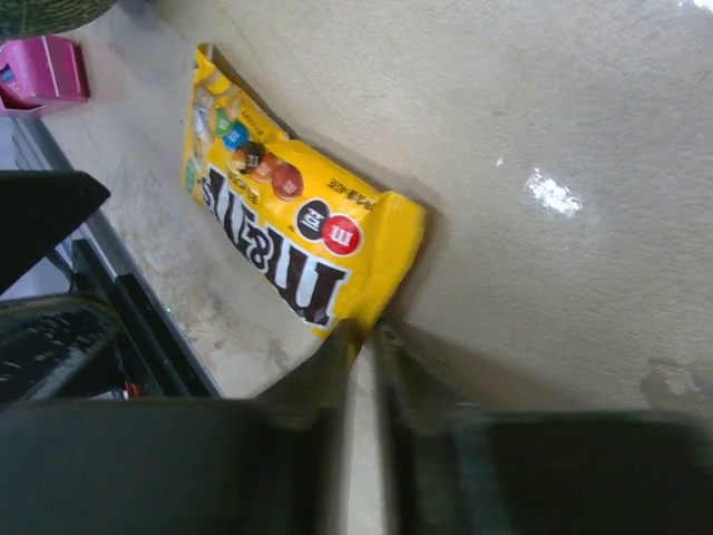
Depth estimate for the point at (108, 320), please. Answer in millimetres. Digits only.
108
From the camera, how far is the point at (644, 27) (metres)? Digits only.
0.083
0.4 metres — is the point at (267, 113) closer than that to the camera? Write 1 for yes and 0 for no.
1
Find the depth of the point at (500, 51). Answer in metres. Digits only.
0.103
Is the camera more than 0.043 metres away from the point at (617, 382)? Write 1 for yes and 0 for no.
1
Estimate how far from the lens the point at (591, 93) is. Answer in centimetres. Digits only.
9.2
